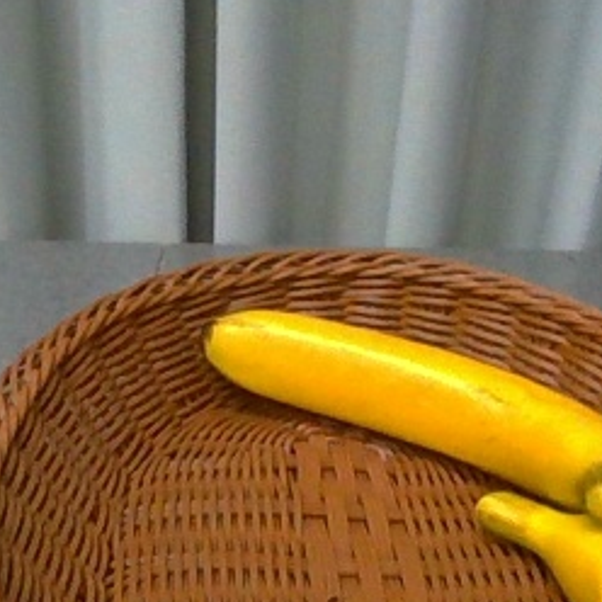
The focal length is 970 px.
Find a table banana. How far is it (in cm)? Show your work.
Position in the image: (445, 401)
Opposite edges: (413, 441), (447, 350)
Apparent span = √((447 - 413)² + (441 - 350)²) = 97 px
Physical span ≈ 3.9 cm
Distance = focal length · physical span / apparent span = 970 · 3.9 / 97 = 39.0 cm
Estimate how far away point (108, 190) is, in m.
0.667
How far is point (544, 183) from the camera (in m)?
0.663
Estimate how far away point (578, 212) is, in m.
0.650
